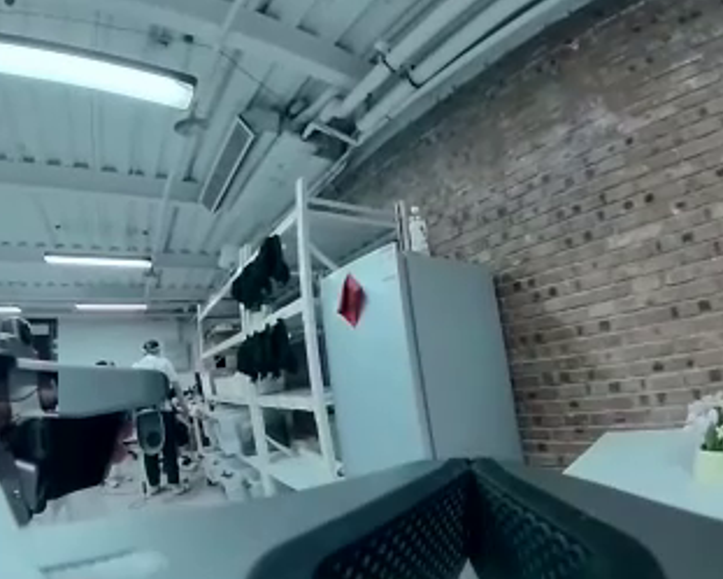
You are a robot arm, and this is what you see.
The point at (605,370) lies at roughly 3.3 feet from the camera.
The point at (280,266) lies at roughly 5.6 feet from the camera.
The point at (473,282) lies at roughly 4.2 feet from the camera.
